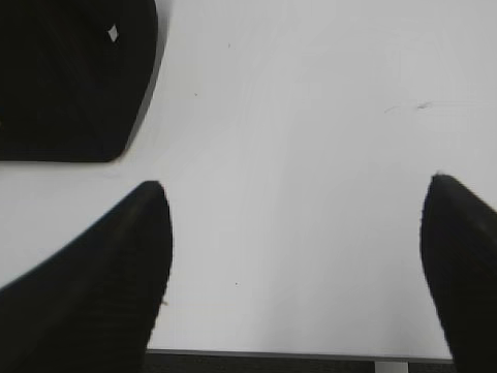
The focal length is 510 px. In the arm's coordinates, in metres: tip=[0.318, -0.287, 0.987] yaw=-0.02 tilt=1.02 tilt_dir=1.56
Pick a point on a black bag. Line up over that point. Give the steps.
Black bag: pixel (72, 93)
Where the gripper would land: (303, 367)
Gap right in the image ≈ -0.145 m
Gap up in the image ≈ 0.152 m
Image right, in the arm's axes = (cos(yaw), sin(yaw)) = (cos(-0.02), sin(-0.02)) = (1.000, -0.020)
Image up, in the arm's axes = (-sin(yaw), cos(yaw)) = (0.020, 1.000)
Move = gap right * image right + gap up * image up = -0.145 * (1.000, -0.020) + 0.152 * (0.020, 1.000) = (-0.142, 0.155) m
New position = tip + move = (0.318, -0.287) + (-0.142, 0.155) = (0.176, -0.132) m
Distance to move = sqrt((-0.142)^2 + 0.155^2) = 0.210 m
Lined up already (within 0.02 m)? 0.210 >= 0.02, so no
